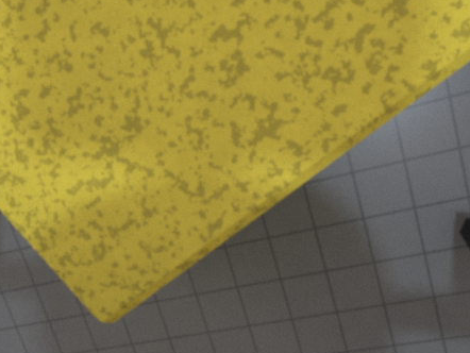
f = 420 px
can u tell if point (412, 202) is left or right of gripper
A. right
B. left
A
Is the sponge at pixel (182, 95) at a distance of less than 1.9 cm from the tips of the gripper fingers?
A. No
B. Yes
A
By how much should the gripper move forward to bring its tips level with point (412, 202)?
0.6 cm.
